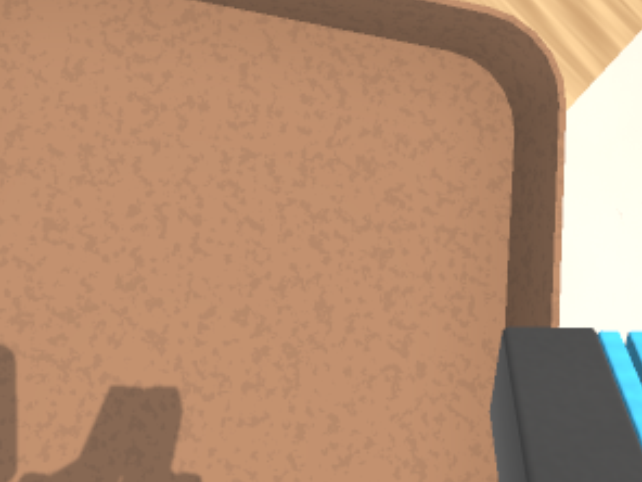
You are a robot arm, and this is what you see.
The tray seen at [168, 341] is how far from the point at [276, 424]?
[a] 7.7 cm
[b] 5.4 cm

[b] 5.4 cm

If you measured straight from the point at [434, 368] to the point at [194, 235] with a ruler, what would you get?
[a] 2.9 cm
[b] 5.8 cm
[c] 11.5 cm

[c] 11.5 cm

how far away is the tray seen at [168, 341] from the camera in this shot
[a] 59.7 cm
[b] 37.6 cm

[b] 37.6 cm

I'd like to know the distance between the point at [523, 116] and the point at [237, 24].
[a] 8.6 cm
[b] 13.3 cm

[b] 13.3 cm

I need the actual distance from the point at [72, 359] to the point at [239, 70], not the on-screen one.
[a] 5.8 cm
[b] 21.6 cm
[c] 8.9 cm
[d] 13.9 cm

[d] 13.9 cm

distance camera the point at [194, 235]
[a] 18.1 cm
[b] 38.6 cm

[b] 38.6 cm

